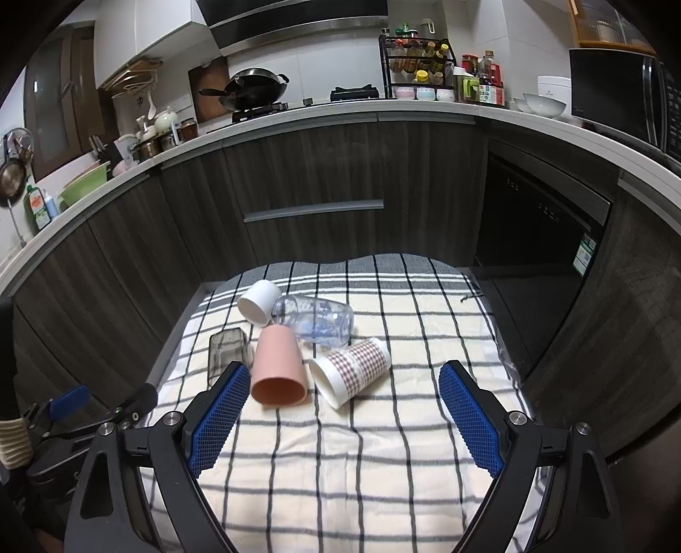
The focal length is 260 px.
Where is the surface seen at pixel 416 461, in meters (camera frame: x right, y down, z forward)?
(0.084, 0.200, 0.255)

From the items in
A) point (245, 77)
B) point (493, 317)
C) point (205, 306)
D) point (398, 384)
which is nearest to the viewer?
point (398, 384)

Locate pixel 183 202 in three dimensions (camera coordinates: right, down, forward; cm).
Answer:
(-73.2, -40.9, 97.5)

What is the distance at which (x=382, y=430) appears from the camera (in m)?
0.29

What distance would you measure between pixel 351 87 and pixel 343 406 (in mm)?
1452

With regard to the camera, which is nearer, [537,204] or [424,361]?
[424,361]

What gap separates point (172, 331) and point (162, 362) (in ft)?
0.53

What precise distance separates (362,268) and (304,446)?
1.225 feet

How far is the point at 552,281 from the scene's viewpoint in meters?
0.50

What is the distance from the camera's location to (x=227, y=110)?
3.745 ft

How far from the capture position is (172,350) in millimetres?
1028

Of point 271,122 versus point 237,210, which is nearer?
point 271,122

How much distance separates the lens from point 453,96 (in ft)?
2.79

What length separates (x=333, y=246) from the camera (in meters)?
1.11

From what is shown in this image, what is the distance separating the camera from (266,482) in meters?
0.25

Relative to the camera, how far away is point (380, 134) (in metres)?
0.79

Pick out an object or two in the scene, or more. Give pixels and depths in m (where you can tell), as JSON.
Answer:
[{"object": "pink cup", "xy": [279, 368], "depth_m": 0.304}, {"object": "smoky square cup", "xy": [226, 351], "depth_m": 0.406}, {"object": "cluttered counter", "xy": [341, 111], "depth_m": 0.727}, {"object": "small table", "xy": [426, 298], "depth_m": 0.464}, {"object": "white cup", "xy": [260, 303], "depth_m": 0.420}, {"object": "clear bottle", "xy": [315, 319]}]

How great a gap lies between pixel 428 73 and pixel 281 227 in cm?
100.1
